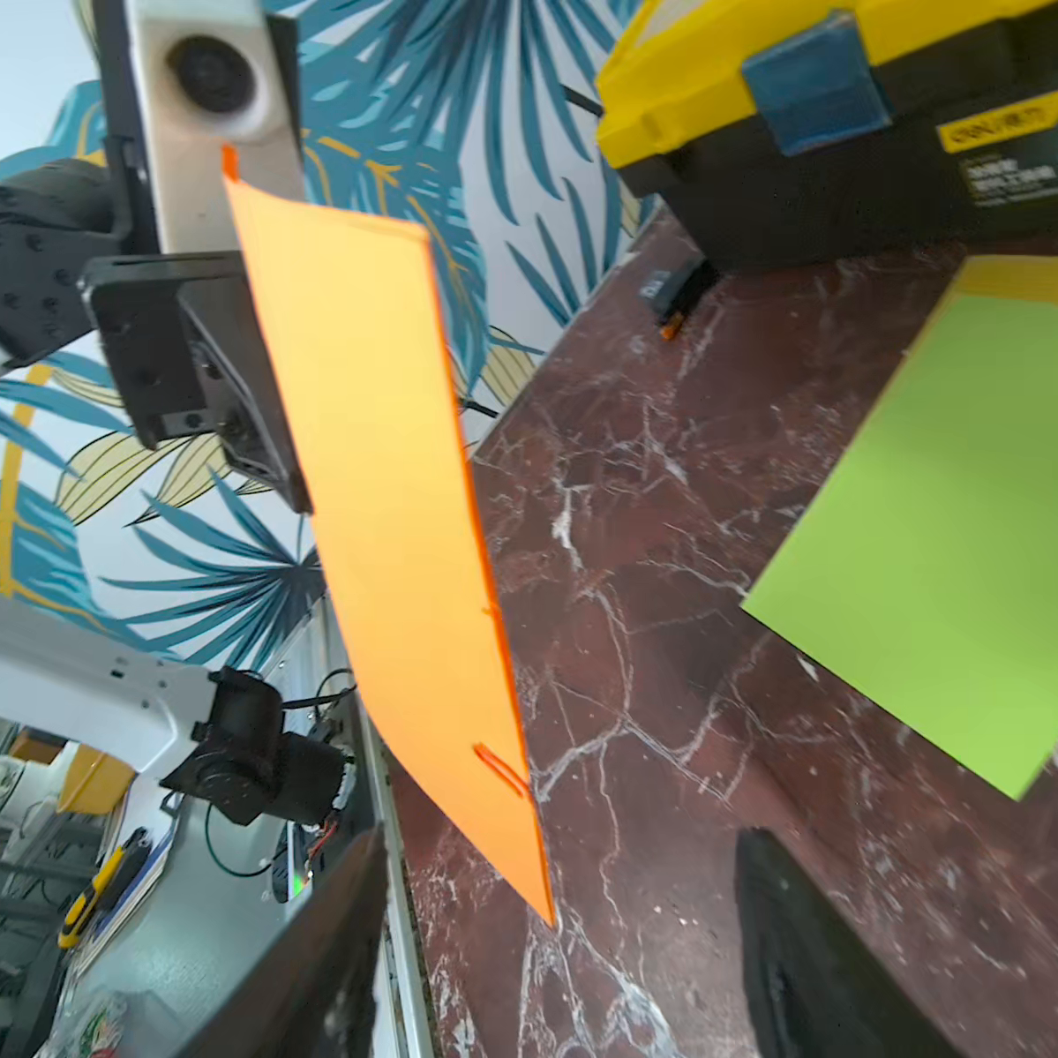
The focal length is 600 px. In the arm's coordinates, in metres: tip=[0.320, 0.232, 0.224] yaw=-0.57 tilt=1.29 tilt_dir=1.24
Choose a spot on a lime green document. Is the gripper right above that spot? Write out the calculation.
Lime green document: at (1037, 530)
Where the gripper would land: (924, 1001)
Gap right in the picture ≈ 0.107 m
Gap up in the picture ≈ 0.150 m
Picture right, in the arm's axes = (cos(yaw), sin(yaw)) = (cos(-0.57), sin(-0.57)) = (0.842, -0.540)
Picture up, in the arm's axes = (-sin(yaw), cos(yaw)) = (0.540, 0.842)
Move = gap right × picture right + gap up × picture up = 0.107 × (0.842, -0.540) + 0.150 × (0.540, 0.842) = (0.171, 0.069) m
Target = tip + move = (0.320, 0.232) + (0.171, 0.069) = (0.491, 0.301) m
Distance to move = √(0.171² + 0.069²) = 0.184 m
Lined up (within 0.02 m)? 0.184 ≥ 0.02, so no
